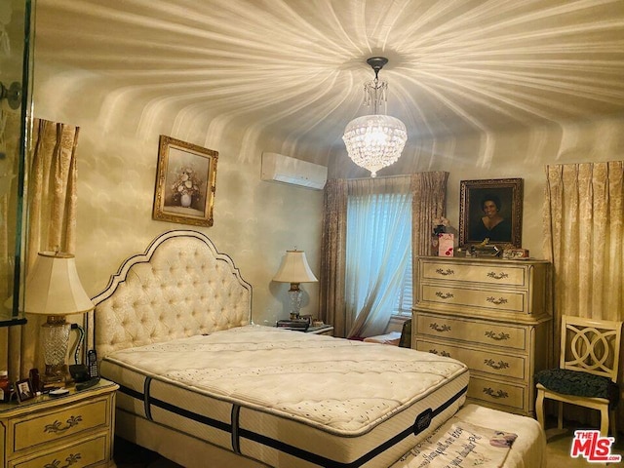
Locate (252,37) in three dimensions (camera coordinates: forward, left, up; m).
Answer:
(2.58, 0.35, 1.14)

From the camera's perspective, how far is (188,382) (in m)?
2.61

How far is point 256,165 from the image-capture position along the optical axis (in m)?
4.75

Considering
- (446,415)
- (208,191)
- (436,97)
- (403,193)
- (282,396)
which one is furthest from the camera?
(403,193)

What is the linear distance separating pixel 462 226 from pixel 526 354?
1431mm

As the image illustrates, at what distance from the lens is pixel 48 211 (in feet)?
9.95

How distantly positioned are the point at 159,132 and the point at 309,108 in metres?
1.31

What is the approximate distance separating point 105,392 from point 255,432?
1.10 metres

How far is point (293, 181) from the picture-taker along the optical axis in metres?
5.05

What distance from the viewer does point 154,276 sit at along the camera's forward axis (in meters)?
3.68

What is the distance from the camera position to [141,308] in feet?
11.6

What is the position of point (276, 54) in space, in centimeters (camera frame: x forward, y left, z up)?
(279, 22, 113)

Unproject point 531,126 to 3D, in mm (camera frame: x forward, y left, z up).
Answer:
(4223, -2086, 1022)

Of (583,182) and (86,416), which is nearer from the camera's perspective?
(86,416)

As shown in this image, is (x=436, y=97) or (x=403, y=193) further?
(x=403, y=193)

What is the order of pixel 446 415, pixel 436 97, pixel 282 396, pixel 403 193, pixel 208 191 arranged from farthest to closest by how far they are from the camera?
pixel 403 193 > pixel 208 191 > pixel 436 97 > pixel 446 415 > pixel 282 396

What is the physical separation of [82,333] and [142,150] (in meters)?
1.51

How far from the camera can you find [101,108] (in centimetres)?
339

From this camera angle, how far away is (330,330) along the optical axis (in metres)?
4.89

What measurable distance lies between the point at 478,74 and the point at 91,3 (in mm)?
2369

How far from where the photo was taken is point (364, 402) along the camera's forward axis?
2.25 meters

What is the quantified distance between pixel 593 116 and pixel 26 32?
414 centimetres
